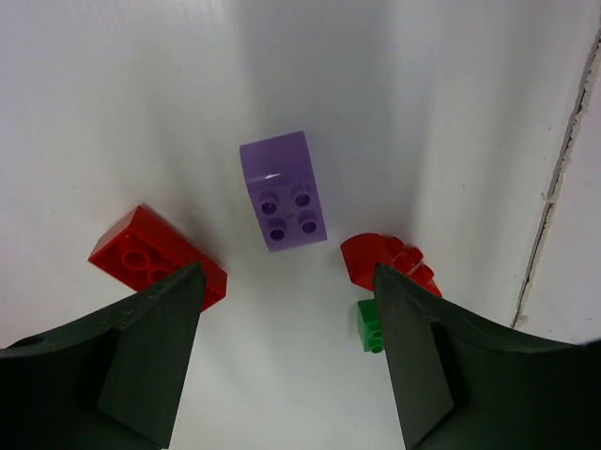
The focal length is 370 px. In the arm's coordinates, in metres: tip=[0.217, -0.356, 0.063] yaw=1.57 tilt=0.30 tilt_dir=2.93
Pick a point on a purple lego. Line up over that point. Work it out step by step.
Purple lego: pixel (276, 163)
Where the gripper would land: (284, 220)
Error right in the image ≈ -0.003 m
Error up in the image ≈ 0.029 m
Image right, in the arm's axes = (cos(yaw), sin(yaw)) = (cos(1.57), sin(1.57)) = (0.001, 1.000)
Image up, in the arm's axes = (-sin(yaw), cos(yaw)) = (-1.000, 0.001)
Move = error right × image right + error up × image up = -0.003 × (0.001, 1.000) + 0.029 × (-1.000, 0.001) = (-0.029, -0.003) m
Goal = tip + move = (0.217, -0.356) + (-0.029, -0.003) = (0.188, -0.359) m
Distance to move = √((-0.029)² + (-0.003)²) = 0.029 m
Lined up to begin with (within 0.02 m)? 0.029 ≥ 0.02, so no
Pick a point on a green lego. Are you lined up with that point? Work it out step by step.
Green lego: pixel (370, 330)
Where the gripper would land: (284, 220)
Error right in the image ≈ 0.052 m
Error up in the image ≈ -0.091 m
Image right, in the arm's axes = (cos(yaw), sin(yaw)) = (cos(1.57), sin(1.57)) = (0.001, 1.000)
Image up, in the arm's axes = (-sin(yaw), cos(yaw)) = (-1.000, 0.001)
Move = error right × image right + error up × image up = 0.052 × (0.001, 1.000) + (-0.091) × (-1.000, 0.001) = (0.091, 0.052) m
Goal = tip + move = (0.217, -0.356) + (0.091, 0.052) = (0.308, -0.304) m
Distance to move = √(0.091² + 0.052²) = 0.105 m
Lined up (within 0.02 m)? 0.105 ≥ 0.02, so no
